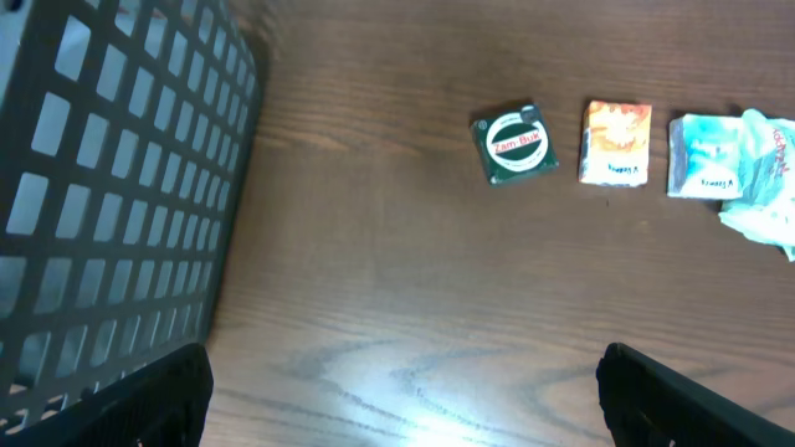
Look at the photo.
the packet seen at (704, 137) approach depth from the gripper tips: 28.2 cm
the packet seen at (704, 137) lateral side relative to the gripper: Right
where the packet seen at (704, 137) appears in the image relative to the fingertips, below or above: Above
